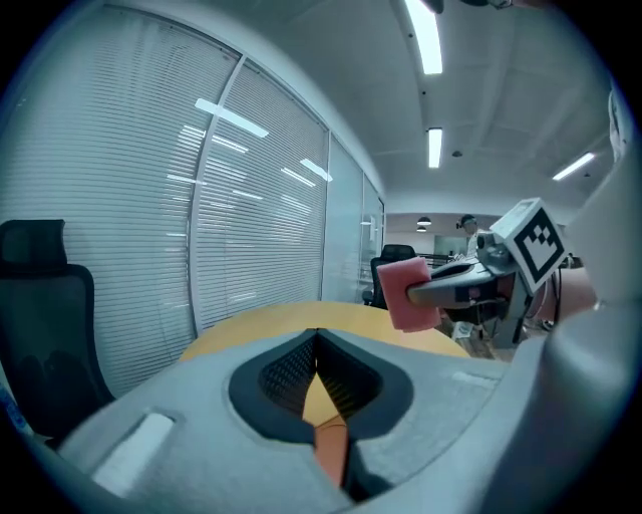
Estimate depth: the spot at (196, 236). That's 0.6 metres.
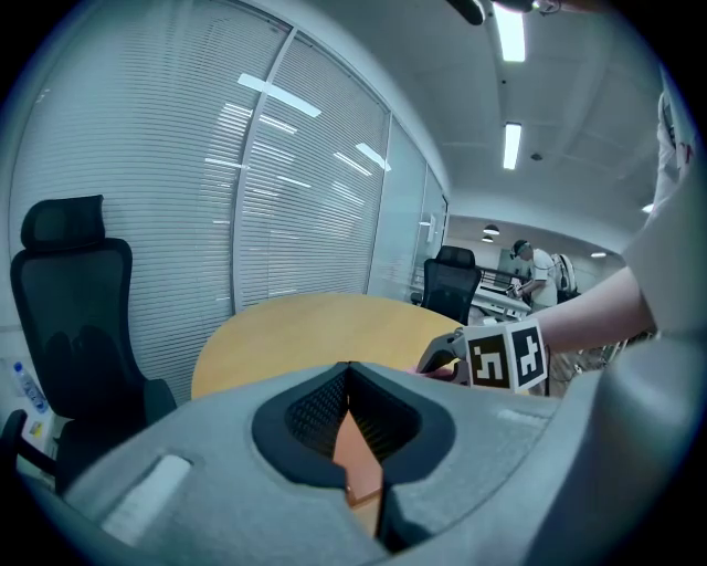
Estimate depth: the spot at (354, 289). That's 1.4 metres.
